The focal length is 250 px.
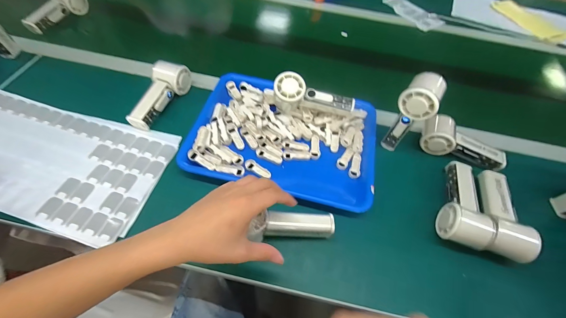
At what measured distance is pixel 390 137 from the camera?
0.49 meters

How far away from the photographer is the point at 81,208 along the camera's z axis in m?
0.39

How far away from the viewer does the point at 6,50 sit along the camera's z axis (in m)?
0.55

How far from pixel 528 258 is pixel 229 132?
1.635 ft

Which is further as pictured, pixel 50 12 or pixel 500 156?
pixel 50 12

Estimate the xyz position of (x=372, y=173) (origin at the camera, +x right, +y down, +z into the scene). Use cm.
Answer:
(15.6, 2.5, 44.3)

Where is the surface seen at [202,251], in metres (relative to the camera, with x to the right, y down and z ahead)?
(-0.079, 0.090, 0.247)

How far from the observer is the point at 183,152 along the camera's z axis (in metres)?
0.44

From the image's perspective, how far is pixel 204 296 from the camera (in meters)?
0.51

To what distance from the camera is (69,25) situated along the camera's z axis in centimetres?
66.7

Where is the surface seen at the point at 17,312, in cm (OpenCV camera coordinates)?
(-22.6, 13.1, 21.5)

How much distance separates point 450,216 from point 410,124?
159 mm

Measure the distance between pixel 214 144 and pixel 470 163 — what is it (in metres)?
0.48

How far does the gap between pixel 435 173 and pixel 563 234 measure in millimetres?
214

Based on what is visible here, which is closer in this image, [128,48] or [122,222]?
[122,222]

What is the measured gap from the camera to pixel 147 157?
0.45 metres

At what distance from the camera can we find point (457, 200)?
41.1 cm

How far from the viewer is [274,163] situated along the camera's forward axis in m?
0.46

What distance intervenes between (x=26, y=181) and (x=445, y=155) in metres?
0.74

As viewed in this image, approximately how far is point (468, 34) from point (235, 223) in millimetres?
923

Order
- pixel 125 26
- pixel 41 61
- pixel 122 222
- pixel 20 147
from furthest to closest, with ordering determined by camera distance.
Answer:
pixel 125 26, pixel 41 61, pixel 20 147, pixel 122 222

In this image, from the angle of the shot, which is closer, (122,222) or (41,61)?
(122,222)

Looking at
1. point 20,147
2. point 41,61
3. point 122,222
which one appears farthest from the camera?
point 41,61
